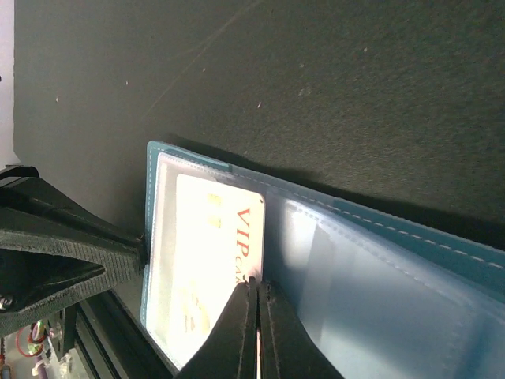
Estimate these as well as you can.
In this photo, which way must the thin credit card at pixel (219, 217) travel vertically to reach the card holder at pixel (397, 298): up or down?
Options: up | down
down
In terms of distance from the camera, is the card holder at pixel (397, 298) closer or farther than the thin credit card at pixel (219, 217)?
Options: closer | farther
closer
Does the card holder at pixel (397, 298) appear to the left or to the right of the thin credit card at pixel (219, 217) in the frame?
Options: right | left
right
